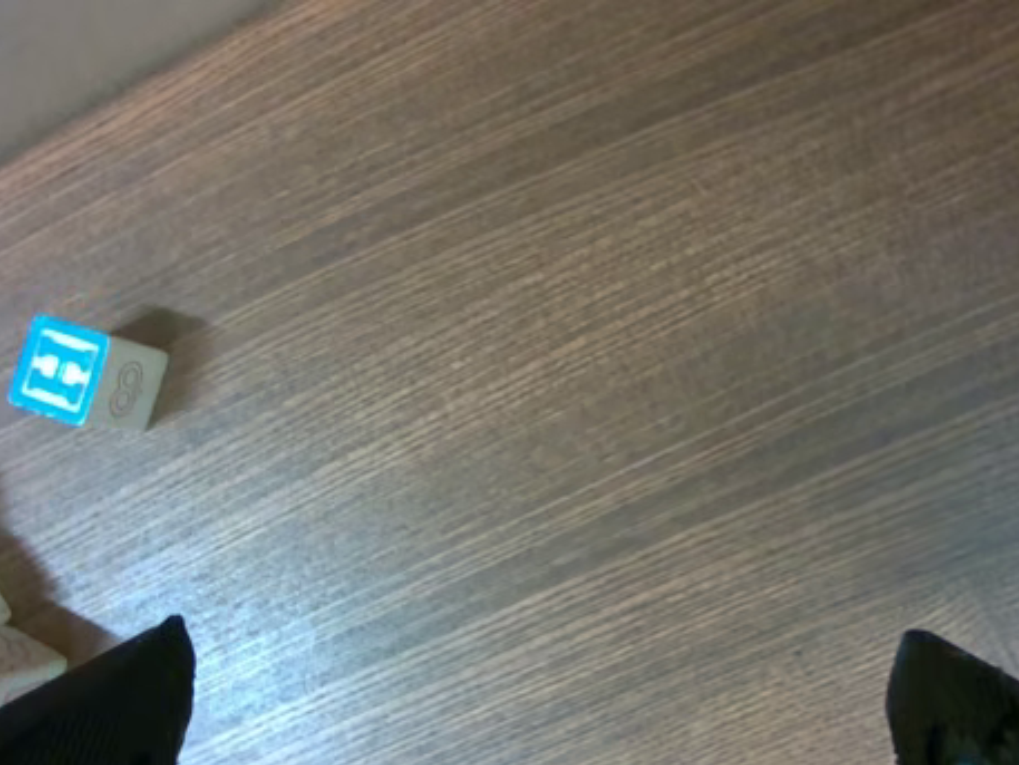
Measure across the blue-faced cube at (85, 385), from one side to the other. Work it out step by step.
Physical size ≈ 3.0 cm
Edges: (73, 425), (102, 334)
Size in pixels = √((102 - 73)² + (425 - 334)²) = 96 px
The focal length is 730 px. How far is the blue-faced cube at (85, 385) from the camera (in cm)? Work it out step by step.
Distance from the camera = focal length × physical size / size in pixels = 730 × 3.0 / 96 = 22.8 cm
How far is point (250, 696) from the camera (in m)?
0.239
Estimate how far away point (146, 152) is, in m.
0.269
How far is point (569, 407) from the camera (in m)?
0.235
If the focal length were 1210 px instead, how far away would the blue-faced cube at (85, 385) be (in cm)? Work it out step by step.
Distance from the camera = focal length × physical size / size in pixels = 1210 × 3.0 / 96 = 37.8 cm
